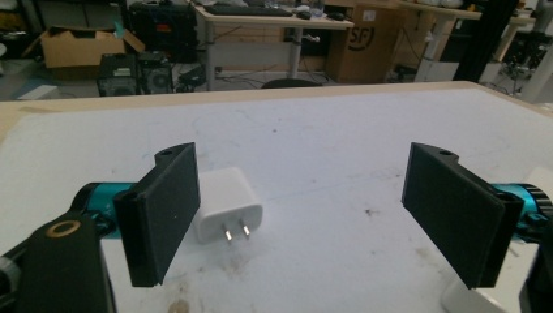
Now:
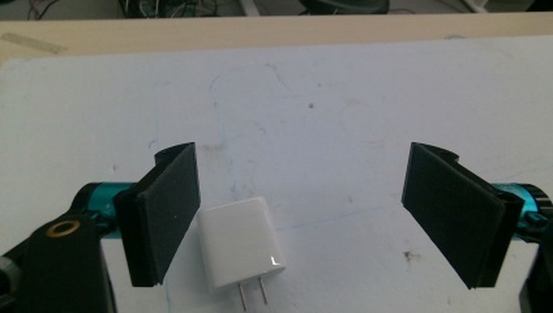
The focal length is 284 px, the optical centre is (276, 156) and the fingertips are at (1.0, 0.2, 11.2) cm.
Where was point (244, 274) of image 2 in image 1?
[227, 208]
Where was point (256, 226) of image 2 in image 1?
[235, 182]
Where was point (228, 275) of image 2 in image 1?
[214, 210]
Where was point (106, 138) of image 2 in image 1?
[106, 155]
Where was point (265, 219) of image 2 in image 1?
[242, 179]
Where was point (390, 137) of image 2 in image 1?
[340, 144]
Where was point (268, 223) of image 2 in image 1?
[244, 183]
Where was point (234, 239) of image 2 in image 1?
[217, 190]
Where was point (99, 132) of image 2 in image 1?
[100, 151]
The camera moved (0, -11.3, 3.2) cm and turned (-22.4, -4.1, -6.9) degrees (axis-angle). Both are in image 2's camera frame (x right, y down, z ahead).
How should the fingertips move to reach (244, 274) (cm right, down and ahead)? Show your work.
In image 1: (227, 208)
Lens distortion: small
With the camera's turn undone = (227, 208) rotated by (22.4, 4.1, 6.9) degrees = (248, 91)
Parallax in y = 91 - 274 = -183 px
Pixels from centre = 91 - 156 = -65 px
Depth = (focal length * move down - pixels from centre * move ahead) / parallax = (284 * (-11.3) - (-65) * 3.2) / (-183) = (-3209.2 - (-208)) / (-183) = -3001.2 / (-183) = 16.4 cm
Right of the camera = (x - centre x) * depth / focal length = (244 - 276) * 16.4 / 284 = -1.8 cm
Down from the camera = (y - centre y) * depth / focal length = (274 - 156) * 16.4 / 284 = 6.8 cm
Offset = (right, down, depth) - fingertips = (-1.8, 6.8, 16.4) - (1.0, 0.2, 11.2) = (-2.8, 6.6, 5.2) cm
Would the fingertips close on that exact spot? no
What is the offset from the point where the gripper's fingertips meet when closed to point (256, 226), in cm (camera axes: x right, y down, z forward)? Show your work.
In image 1: (235, 182)
Lens distortion: small
With the camera's turn undone = (235, 182) rotated by (22.4, 4.1, 6.9) degrees = (258, 65)
Parallax in y = 65 - 226 = -161 px
Pixels from centre = 65 - 156 = -91 px
Depth = (focal length * move down - pixels from centre * move ahead) / parallax = (284 * (-11.3) - (-91) * 3.2) / (-161) = (-3209.2 - (-291.2)) / (-161) = -2918 / (-161) = 18.1 cm
Right of the camera = (x - centre x) * depth / focal length = (256 - 276) * 18.1 / 284 = -1.3 cm
Down from the camera = (y - centre y) * depth / focal length = (226 - 156) * 18.1 / 284 = 4.5 cm
Offset = (right, down, depth) - fingertips = (-1.3, 4.5, 18.1) - (1.0, 0.2, 11.2) = (-2.3, 4.3, 6.9) cm
Would the fingertips close on that exact spot? no
